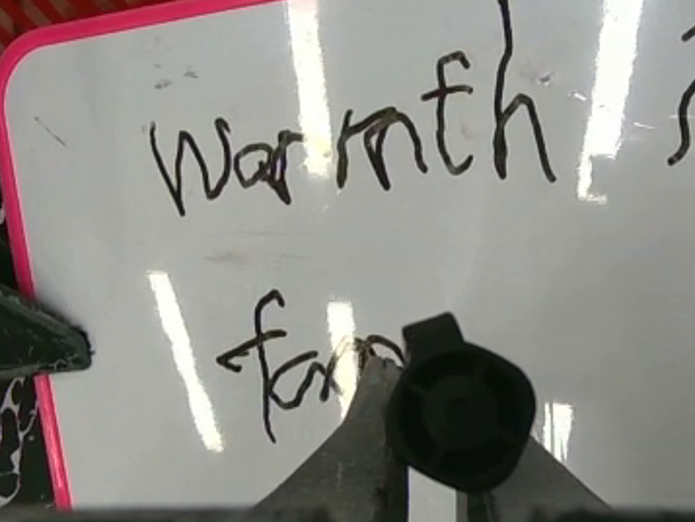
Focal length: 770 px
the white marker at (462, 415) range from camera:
7.9 centimeters
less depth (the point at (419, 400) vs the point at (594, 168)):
the point at (419, 400)
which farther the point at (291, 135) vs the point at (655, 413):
the point at (291, 135)
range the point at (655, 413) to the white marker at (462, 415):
14.3 centimeters
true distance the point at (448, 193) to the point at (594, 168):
4.2 centimeters
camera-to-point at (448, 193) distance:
21.9 centimeters
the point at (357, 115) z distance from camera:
22.7 centimeters
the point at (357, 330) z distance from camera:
23.2 centimeters
